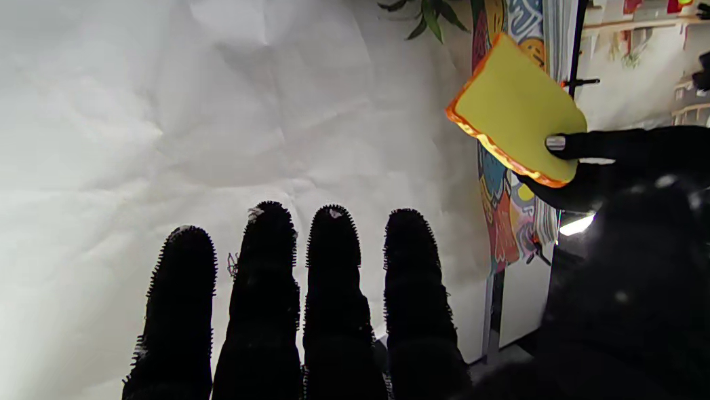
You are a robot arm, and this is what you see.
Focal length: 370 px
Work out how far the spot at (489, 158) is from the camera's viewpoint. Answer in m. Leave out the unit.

1.226

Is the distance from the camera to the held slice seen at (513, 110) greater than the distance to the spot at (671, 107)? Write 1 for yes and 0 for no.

0

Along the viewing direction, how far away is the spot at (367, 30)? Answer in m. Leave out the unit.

0.921

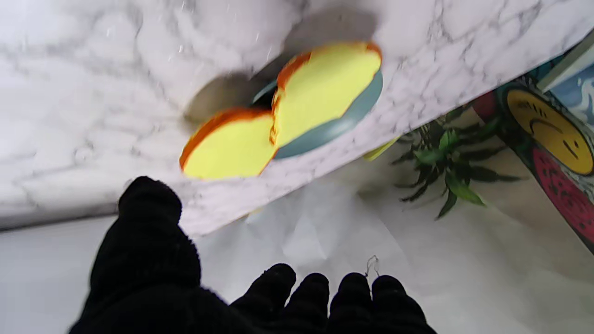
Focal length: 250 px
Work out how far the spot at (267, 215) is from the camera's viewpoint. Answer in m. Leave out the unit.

0.986

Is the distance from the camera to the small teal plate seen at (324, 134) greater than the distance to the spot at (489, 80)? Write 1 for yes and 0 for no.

0

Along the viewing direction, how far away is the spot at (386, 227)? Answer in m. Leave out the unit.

0.769

